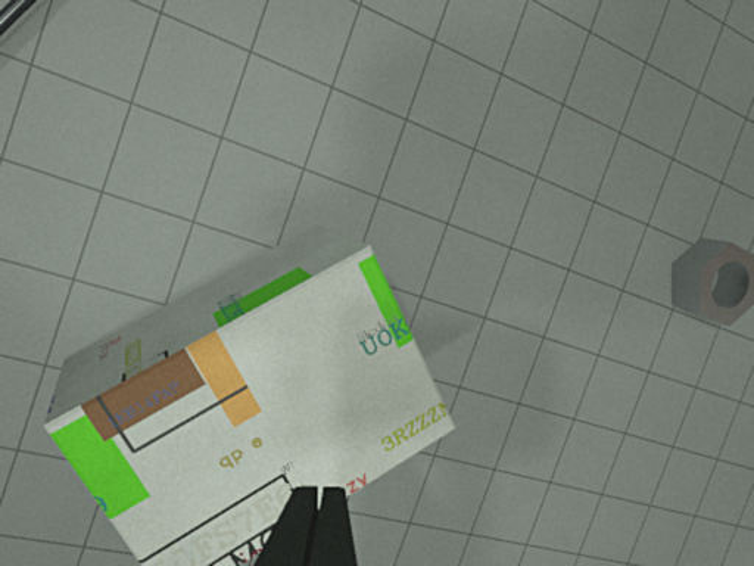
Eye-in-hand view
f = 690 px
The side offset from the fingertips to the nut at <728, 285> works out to 13cm right.
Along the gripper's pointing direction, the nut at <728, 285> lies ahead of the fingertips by 14cm.
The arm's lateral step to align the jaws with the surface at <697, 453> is 13cm right.
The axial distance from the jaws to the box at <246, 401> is 3cm.
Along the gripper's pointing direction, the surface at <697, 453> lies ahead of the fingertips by 13cm.
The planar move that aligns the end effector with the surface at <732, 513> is 15cm right and 11cm down.
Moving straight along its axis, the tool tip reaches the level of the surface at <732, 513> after 13cm.
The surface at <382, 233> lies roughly 10cm from the fingertips.
